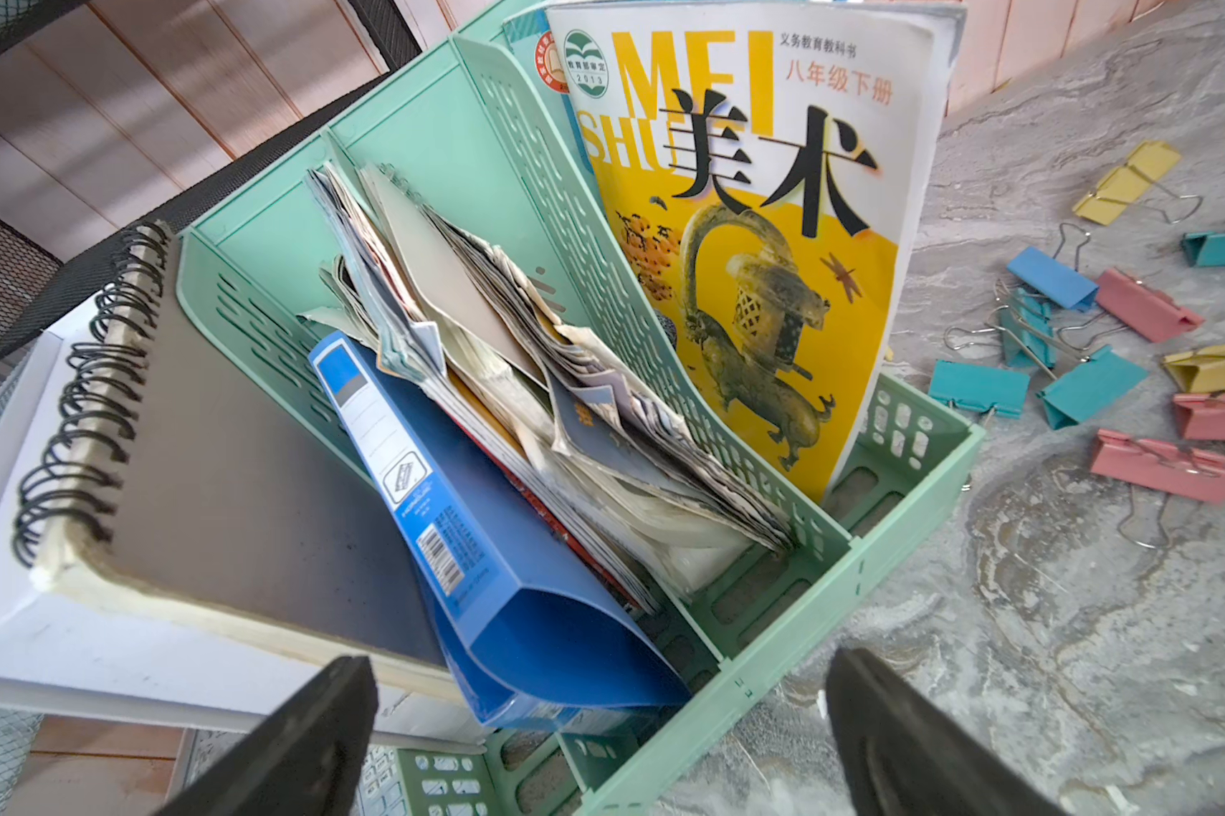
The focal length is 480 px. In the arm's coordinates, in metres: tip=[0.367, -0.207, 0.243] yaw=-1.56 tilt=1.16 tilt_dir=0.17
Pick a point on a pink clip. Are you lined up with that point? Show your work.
Pink clip: pixel (1155, 465)
Where the gripper would land if lowered straight down: (749, 751)
Error right in the image ≈ 0.237 m
Error up in the image ≈ 0.110 m
Image right, in the arm's axes = (cos(yaw), sin(yaw)) = (cos(-1.56), sin(-1.56)) = (0.011, -1.000)
Image up, in the arm's axes = (-sin(yaw), cos(yaw)) = (1.000, 0.011)
Move = error right × image right + error up × image up = 0.237 × (0.011, -1.000) + 0.110 × (1.000, 0.011) = (0.113, -0.236) m
Target = tip + move = (0.367, -0.207) + (0.113, -0.236) = (0.480, -0.443) m
Distance to move = √(0.113² + (-0.236)²) = 0.262 m
Lined up (within 0.02 m)? 0.262 ≥ 0.02, so no
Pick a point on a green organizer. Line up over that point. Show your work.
Green organizer: pixel (452, 122)
Where the gripper would land if lowered straight down: (749, 751)
Error right in the image ≈ -0.080 m
Error up in the image ≈ 0.259 m
Image right, in the arm's axes = (cos(yaw), sin(yaw)) = (cos(-1.56), sin(-1.56)) = (0.011, -1.000)
Image up, in the arm's axes = (-sin(yaw), cos(yaw)) = (1.000, 0.011)
Move = error right × image right + error up × image up = -0.080 × (0.011, -1.000) + 0.259 × (1.000, 0.011) = (0.258, 0.083) m
Target = tip + move = (0.367, -0.207) + (0.258, 0.083) = (0.625, -0.124) m
Distance to move = √(0.258² + 0.083²) = 0.271 m
Already lined up (within 0.02 m)? 0.271 ≥ 0.02, so no
